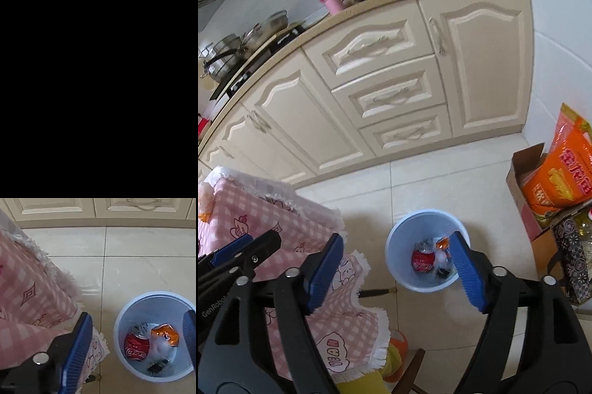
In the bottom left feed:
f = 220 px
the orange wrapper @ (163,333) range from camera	0.732m
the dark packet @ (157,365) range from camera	0.708m
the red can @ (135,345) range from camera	0.735m
